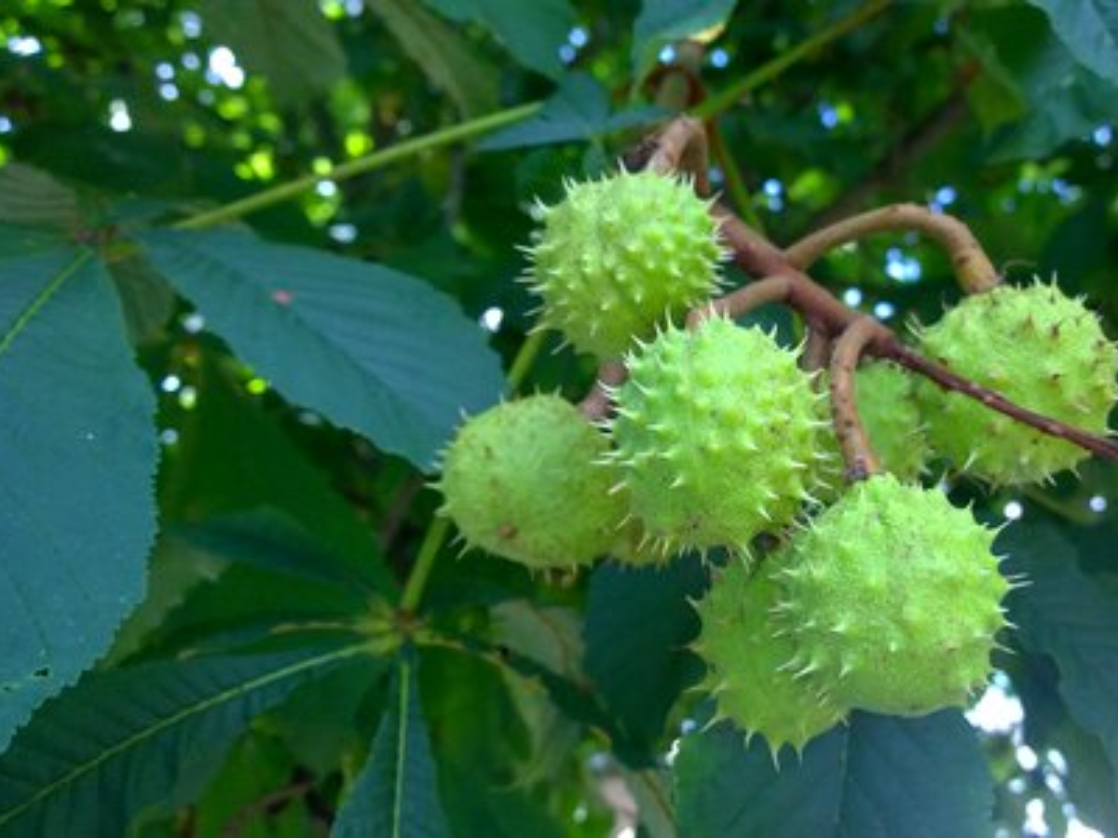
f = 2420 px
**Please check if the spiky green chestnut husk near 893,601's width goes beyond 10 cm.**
nope

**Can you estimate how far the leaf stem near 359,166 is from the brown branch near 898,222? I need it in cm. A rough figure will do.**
about 17 cm

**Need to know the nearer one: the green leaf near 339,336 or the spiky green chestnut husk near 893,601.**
the spiky green chestnut husk

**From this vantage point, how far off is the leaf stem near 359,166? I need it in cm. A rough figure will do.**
about 66 cm

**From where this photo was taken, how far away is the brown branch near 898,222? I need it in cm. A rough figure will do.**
about 56 cm

